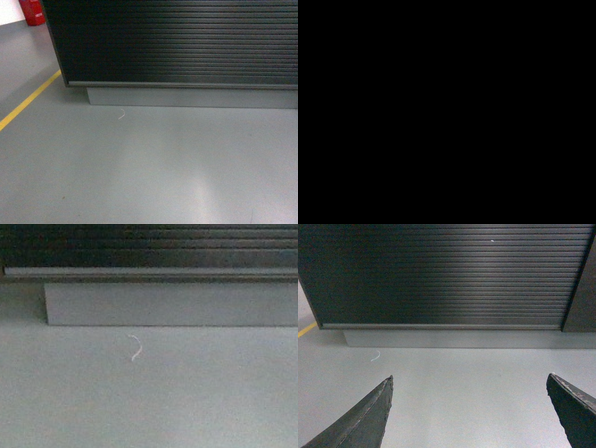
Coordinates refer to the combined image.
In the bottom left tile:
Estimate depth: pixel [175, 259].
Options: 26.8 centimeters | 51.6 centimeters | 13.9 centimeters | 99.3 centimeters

99.3 centimeters

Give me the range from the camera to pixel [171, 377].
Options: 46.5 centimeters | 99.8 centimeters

99.8 centimeters

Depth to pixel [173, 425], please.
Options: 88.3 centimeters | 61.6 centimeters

88.3 centimeters

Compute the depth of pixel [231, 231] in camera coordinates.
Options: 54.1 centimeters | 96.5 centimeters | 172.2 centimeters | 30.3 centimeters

96.5 centimeters

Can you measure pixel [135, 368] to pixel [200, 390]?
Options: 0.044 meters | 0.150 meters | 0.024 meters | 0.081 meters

0.150 meters

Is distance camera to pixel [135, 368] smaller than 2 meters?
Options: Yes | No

Yes

